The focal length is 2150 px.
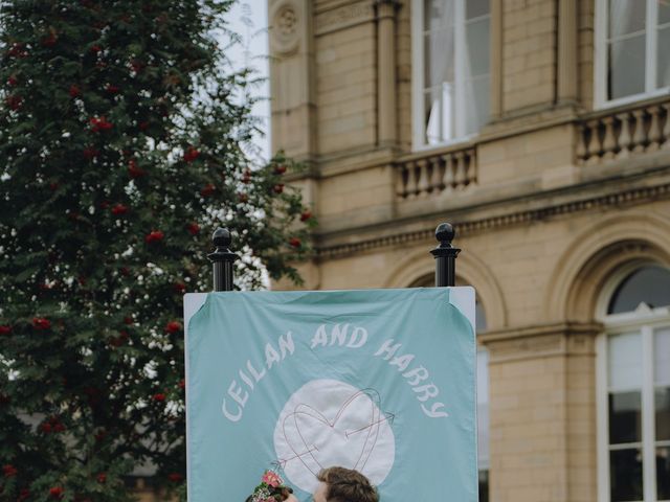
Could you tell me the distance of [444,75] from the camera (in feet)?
88.8

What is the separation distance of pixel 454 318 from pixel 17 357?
8.55 metres

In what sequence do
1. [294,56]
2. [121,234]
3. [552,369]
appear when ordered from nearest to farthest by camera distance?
[121,234], [552,369], [294,56]

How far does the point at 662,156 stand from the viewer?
22929mm

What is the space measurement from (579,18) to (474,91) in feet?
7.29

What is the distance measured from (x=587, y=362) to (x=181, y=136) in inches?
225

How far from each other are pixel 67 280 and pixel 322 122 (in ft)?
29.6

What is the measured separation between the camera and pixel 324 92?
93.2 feet

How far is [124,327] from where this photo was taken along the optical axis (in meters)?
19.0

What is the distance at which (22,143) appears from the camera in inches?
776

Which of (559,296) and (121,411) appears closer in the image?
(121,411)

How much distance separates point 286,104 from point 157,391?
9926 mm

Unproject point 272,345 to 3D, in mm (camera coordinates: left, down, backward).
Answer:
(338, 515, -11663)

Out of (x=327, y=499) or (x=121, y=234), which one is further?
(x=121, y=234)

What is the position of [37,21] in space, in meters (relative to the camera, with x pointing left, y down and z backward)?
(2.84, -2.19, -20.47)

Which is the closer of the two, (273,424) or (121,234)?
(273,424)

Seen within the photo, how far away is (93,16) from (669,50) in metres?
6.84

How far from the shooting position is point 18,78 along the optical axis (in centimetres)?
1995

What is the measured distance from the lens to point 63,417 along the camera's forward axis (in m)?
19.3

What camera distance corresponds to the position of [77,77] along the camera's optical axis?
798 inches

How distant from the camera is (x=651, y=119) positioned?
23.4m

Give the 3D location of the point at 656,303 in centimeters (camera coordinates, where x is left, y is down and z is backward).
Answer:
(-352, 58, -2346)

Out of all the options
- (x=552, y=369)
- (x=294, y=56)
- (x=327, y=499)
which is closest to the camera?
(x=327, y=499)
